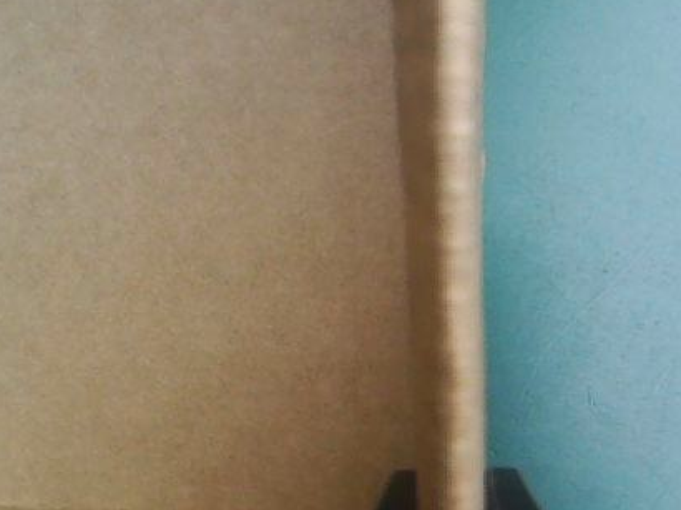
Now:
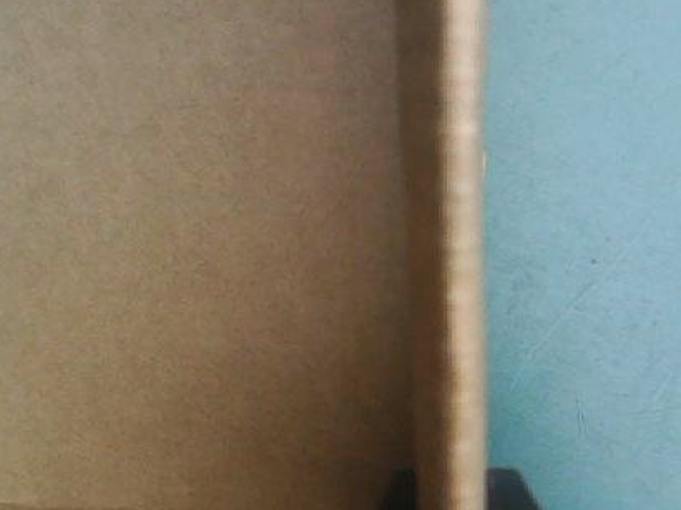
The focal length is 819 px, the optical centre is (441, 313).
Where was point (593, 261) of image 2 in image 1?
[605, 270]
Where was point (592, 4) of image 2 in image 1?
[606, 63]
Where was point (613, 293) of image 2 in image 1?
[622, 297]
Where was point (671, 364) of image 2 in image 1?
[672, 358]
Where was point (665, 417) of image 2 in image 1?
[666, 403]
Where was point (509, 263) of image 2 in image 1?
[534, 271]
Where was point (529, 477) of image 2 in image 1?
[547, 450]
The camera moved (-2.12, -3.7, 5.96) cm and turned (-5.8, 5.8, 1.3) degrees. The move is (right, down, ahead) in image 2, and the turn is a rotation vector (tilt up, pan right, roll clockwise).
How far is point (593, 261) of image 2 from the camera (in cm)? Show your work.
In image 1: (605, 270)
Lens distortion: small
With the camera's turn undone = (605, 270) rotated by (5.8, -5.8, -1.3) degrees = (519, 185)
Parallax in y = 185 − 261 = -76 px
Pixels from centre = 185 − 313 = -128 px
Depth = (focal length × move down − pixels from centre × move ahead) ÷ parallax = (819 × (-3.7) − (-128) × 5.96) ÷ (-76) = (-3030.3 − (-762.88)) ÷ (-76) = -2267.42 ÷ (-76) = 29.8 cm
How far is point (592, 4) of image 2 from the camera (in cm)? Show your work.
In image 1: (606, 63)
Lens distortion: small
With the camera's turn undone = (606, 63) rotated by (5.8, -5.8, -1.3) degrees = (519, -29)
Parallax in x = 519 − 592 = -73 px
Pixels from centre = 519 − 441 = 78 px
Depth = (focal length × move right − pixels from centre × move ahead) ÷ parallax = (819 × (-2.12) − 78 × 5.96) ÷ (-73) = (-1736.28 − 464.88) ÷ (-73) = -2201.16 ÷ (-73) = 30.2 cm
